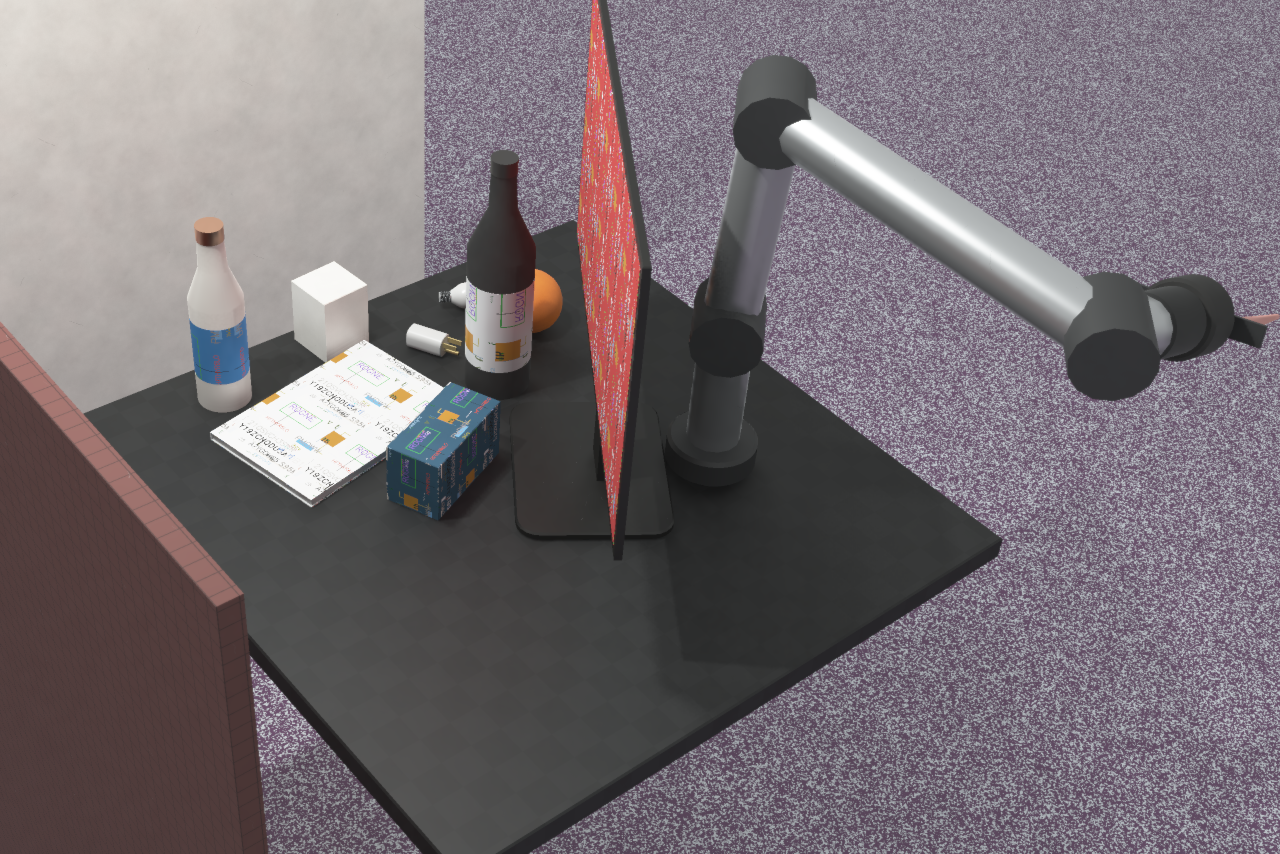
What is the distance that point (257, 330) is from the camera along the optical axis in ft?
8.31

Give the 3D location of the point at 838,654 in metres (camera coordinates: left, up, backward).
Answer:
(-0.202, -0.232, -1.776)

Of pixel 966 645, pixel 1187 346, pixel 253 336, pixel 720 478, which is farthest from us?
pixel 966 645

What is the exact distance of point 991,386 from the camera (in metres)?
3.52

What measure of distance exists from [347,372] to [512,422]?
0.675 feet

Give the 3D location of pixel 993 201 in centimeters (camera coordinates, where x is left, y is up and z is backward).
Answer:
(-82.3, 52.5, -406.2)

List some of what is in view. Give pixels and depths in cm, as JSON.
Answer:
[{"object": "book", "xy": [329, 422], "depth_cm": 193.6}, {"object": "box", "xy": [443, 450], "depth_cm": 181.8}]

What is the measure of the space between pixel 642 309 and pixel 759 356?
379 mm

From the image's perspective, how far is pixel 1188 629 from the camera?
303.7cm

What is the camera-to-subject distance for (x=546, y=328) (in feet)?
6.87

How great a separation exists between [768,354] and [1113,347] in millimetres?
2082

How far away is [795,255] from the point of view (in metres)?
3.83

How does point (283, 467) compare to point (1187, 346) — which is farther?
point (283, 467)

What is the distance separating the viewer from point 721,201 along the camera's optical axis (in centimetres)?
396.8

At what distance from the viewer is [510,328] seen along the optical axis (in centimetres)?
194.3

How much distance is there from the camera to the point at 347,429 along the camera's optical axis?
1.93m

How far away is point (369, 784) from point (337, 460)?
421 millimetres

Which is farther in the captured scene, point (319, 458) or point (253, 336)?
point (253, 336)
